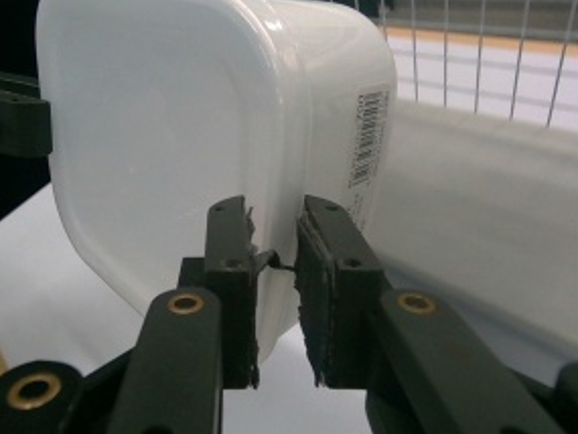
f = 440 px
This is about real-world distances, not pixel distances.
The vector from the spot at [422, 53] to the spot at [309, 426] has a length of 34.0 cm.
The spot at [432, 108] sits 38.2 cm from the camera.
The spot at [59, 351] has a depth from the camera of 32.6 cm.
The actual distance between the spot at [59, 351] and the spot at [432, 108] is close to 36.0 cm.
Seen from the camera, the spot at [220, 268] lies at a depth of 7.2 cm.
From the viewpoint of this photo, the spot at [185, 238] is 15.7 cm away.
